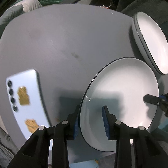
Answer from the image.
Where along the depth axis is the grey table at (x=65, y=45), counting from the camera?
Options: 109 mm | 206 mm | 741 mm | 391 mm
109 mm
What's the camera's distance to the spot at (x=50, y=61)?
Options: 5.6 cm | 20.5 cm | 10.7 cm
10.7 cm
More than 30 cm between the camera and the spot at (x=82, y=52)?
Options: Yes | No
No
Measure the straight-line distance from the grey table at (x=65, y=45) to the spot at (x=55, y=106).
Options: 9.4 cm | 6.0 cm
9.4 cm
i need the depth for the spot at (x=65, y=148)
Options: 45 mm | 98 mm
45 mm
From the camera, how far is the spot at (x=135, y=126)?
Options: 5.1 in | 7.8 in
5.1 in
